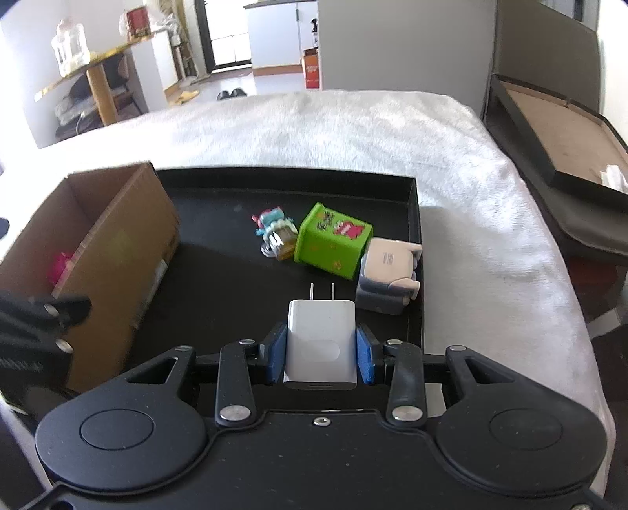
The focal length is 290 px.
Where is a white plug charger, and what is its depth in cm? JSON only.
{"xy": [321, 345], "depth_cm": 12.3}
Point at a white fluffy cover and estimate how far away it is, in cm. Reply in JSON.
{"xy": [353, 130], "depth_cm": 42.6}
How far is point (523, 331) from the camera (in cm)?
18.8
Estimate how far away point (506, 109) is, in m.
0.44
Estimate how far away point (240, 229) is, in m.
0.28
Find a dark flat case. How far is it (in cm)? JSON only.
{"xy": [561, 157], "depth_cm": 36.4}
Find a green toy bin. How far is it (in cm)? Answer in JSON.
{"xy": [334, 241], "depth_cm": 20.8}
